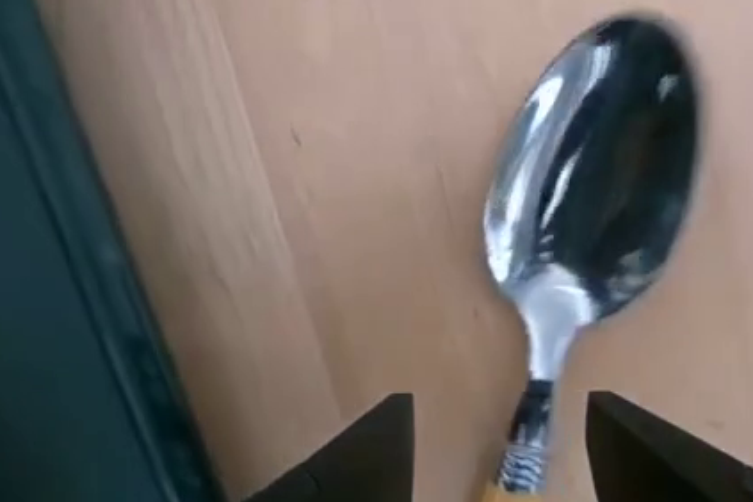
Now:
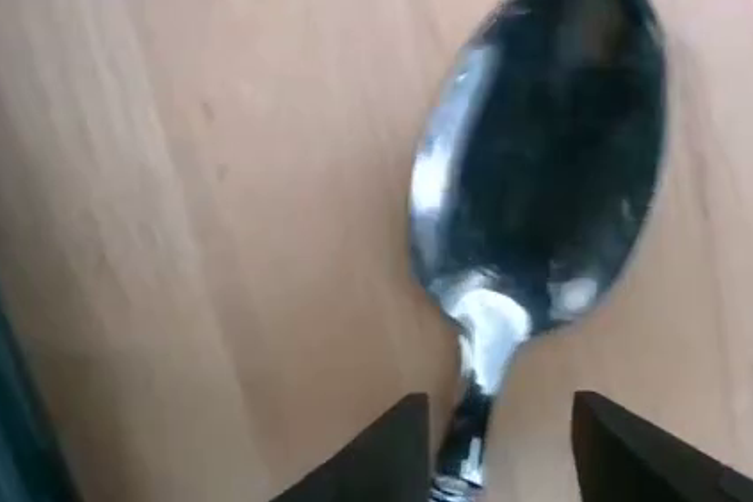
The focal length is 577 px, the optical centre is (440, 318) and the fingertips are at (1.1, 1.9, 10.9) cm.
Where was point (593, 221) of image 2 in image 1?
[639, 223]
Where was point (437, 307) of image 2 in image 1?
[508, 299]
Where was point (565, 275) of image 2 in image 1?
[616, 271]
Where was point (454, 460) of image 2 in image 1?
[524, 430]
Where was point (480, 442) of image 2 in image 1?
[545, 417]
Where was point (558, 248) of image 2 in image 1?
[610, 247]
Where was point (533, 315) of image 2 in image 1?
[590, 306]
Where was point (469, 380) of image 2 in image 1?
[536, 362]
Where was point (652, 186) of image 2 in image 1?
[688, 191]
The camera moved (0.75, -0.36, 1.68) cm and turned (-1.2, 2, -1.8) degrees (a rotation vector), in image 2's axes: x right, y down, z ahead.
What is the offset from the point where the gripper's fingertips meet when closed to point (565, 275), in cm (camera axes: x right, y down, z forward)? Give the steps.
Same point in image 1: (616, 271)
Lens distortion: small, but there's too little parallax to triangulate reliably
Estimated depth: about 9.2 cm
Right of the camera = (x - centre x) * depth / focal length = (565 - 440) * 9.2 / 577 = 2.0 cm
Down from the camera = (y - centre y) * depth / focal length = (275 - 318) * 9.2 / 577 = -0.7 cm
Offset = (right, down, depth) - fingertips = (2.0, -0.7, 9.2) - (1.1, 1.9, 10.9) = (0.9, -2.6, -1.7) cm
Between the fingers? no
